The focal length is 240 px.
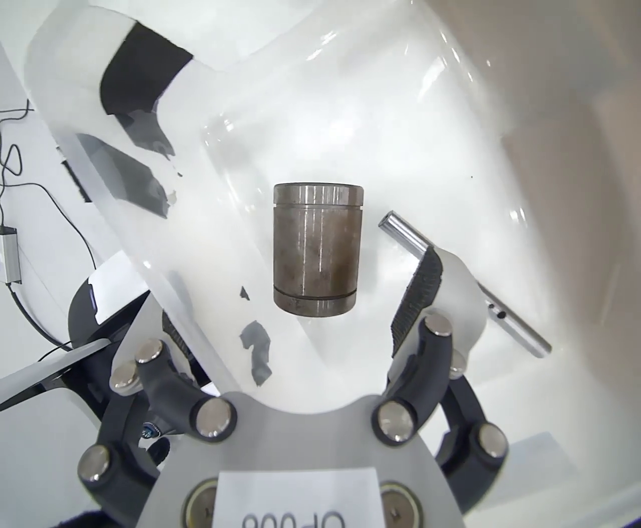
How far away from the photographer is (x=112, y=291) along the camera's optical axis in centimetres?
65.3

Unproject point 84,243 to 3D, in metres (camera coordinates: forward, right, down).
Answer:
(1.014, -1.014, -0.066)

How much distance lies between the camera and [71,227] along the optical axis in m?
1.009

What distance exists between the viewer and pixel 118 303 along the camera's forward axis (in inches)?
25.45

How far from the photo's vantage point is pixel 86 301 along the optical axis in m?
0.675

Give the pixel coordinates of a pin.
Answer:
(515, 326)

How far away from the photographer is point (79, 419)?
0.299 m

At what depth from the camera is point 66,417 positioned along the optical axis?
0.287 m

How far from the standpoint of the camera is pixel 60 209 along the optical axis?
993 mm

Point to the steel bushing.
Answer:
[316, 249]

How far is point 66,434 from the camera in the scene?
271 mm
